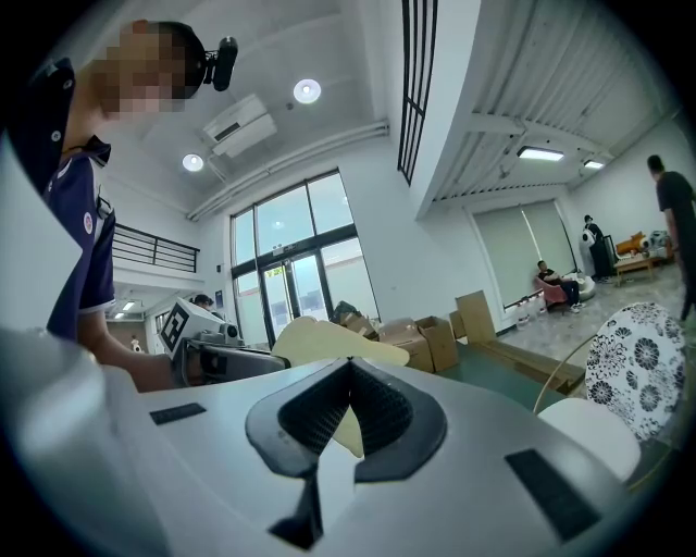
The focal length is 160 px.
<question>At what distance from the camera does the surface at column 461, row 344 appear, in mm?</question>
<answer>Looks like 2319mm.</answer>
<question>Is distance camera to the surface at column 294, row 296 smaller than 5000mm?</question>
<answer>yes</answer>
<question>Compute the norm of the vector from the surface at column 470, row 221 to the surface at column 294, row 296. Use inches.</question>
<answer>Best guess: 161.1in.</answer>
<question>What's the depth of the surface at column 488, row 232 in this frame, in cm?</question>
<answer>Looks like 282.7cm.</answer>
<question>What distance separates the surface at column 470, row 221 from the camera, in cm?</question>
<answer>That's 283.8cm.</answer>
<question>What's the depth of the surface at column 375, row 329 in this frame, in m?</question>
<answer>About 2.522m.</answer>
